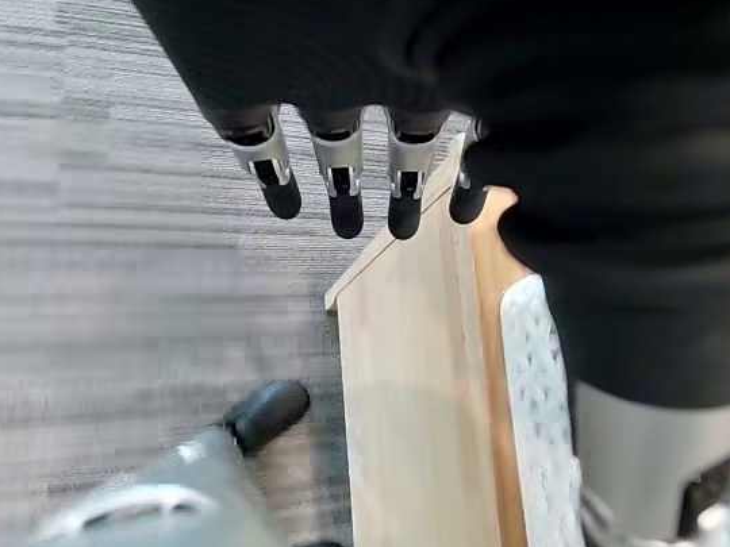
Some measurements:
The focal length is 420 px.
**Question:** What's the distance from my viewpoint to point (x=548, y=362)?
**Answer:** ~15.9 centimetres.

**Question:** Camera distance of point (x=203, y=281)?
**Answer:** ~57.9 centimetres.

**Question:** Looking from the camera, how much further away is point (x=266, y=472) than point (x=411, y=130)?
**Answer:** ~42.6 centimetres.

